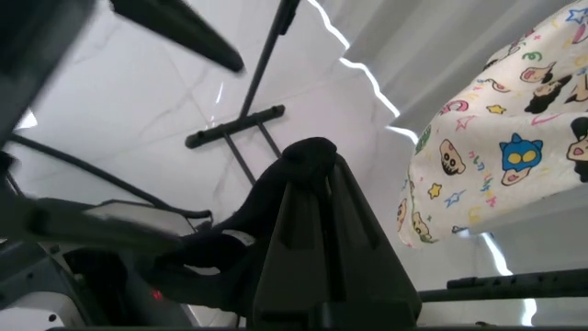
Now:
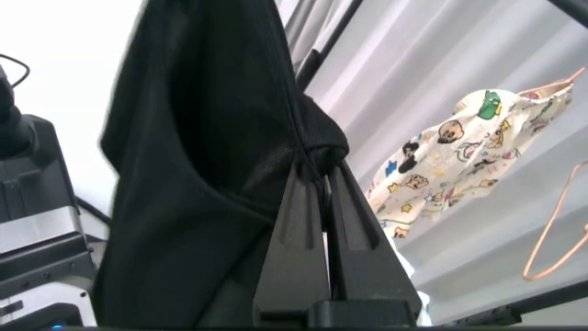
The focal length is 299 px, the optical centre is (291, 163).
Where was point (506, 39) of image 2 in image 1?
out of view
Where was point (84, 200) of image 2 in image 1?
[70, 153]
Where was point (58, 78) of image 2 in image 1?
out of view
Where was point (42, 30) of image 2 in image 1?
out of view
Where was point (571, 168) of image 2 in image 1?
out of view
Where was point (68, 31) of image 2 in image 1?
out of view
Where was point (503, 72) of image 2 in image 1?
out of view
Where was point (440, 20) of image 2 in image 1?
out of view
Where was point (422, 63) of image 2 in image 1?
out of view
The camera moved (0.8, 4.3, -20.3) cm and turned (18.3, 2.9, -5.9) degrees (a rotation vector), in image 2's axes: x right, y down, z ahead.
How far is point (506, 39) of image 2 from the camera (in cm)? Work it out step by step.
Same point in image 1: out of view, so can't triangulate
Depth by eye ≈ 106.5 cm
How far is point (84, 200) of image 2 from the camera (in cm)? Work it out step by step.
Same point in image 1: (70, 153)
Lens distortion: small
With the camera's turn undone = (70, 153) rotated by (-18.3, -2.9, 5.9) degrees = (36, 227)
Shift in x = 36 − 84 = -48 px
Pixels from centre = 36 − 291 = -255 px
Depth = (focal length × move right − pixels from centre × move ahead) ÷ shift = (299 × 0.8 − (-255) × (-20.3)) ÷ (-48) = (239.2 − 5176.5) ÷ (-48) = -4937.3 ÷ (-48) = 102.9 cm
